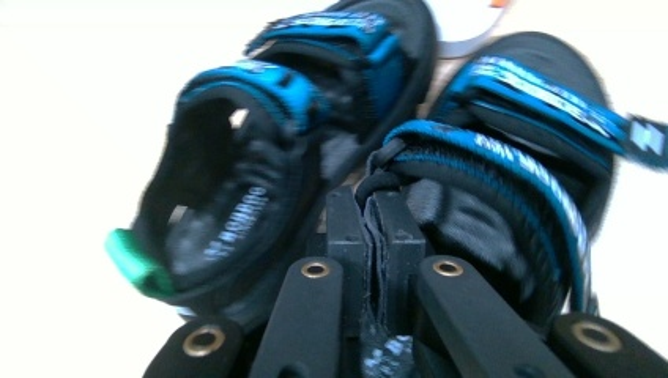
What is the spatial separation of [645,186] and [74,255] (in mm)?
304

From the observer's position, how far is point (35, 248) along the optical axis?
215 mm

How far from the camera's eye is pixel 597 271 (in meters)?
0.146

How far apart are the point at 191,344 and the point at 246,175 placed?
91 mm

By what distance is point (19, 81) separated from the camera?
10.70 inches

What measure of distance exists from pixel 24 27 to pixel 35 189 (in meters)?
0.166

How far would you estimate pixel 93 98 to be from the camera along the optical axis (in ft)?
0.811

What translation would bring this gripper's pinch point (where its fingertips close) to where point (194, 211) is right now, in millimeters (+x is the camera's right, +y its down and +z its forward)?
(-65, 3, 25)

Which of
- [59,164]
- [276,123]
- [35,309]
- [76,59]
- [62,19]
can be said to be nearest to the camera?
[276,123]

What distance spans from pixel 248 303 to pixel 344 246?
0.204ft

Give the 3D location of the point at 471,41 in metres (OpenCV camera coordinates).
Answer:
(0.074, -0.079, 0.182)

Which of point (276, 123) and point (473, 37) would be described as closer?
point (276, 123)

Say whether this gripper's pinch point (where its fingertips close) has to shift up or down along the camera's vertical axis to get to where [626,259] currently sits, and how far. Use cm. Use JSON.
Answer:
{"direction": "down", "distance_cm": 2.4}

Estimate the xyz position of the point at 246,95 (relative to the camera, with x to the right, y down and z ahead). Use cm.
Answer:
(-3.3, -3.5, 12.9)

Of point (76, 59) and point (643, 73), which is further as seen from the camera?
point (76, 59)

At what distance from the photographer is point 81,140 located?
236mm

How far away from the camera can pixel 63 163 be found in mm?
233

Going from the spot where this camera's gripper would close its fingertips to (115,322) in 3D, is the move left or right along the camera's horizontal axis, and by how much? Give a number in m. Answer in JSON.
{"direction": "left", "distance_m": 0.128}

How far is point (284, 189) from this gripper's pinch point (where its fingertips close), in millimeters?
37

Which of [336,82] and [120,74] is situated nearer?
[336,82]

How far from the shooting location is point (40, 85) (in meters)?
0.265

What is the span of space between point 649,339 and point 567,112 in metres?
0.107

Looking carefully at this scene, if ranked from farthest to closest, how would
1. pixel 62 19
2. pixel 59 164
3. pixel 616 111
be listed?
pixel 62 19, pixel 59 164, pixel 616 111

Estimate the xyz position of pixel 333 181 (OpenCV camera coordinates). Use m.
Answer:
(0.000, -0.003, 0.154)

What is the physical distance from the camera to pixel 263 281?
4.87 inches

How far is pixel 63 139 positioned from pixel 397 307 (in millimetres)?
269

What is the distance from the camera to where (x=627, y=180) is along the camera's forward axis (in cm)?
15.5
